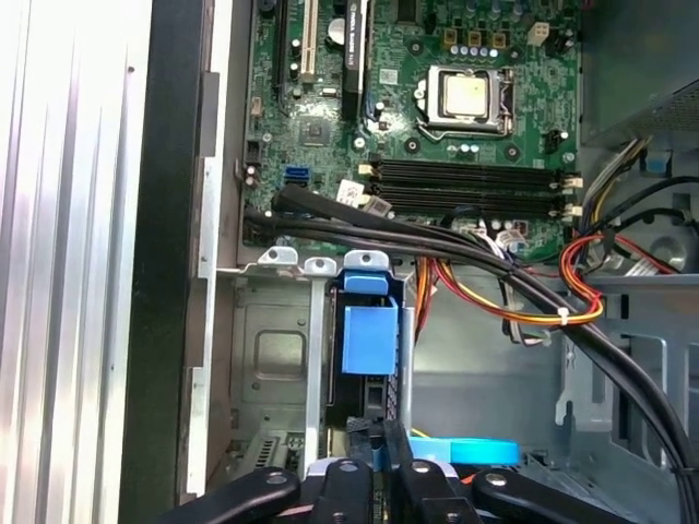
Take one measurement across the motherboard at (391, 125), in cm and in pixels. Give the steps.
Actual span ≈ 24.6 cm
Edges: (247, 122), (576, 129)
Span in the image = √((576 - 247)² + (129 - 122)²) = 329 px
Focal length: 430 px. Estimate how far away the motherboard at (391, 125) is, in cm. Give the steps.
Distance from the camera = focal length × actual span / span in the image = 430 × 24.6 / 329 = 32.2 cm
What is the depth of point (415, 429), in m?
0.323
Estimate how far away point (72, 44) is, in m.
0.323
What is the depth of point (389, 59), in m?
0.321
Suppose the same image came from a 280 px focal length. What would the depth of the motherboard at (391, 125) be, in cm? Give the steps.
Distance from the camera = focal length × actual span / span in the image = 280 × 24.6 / 329 = 20.9 cm
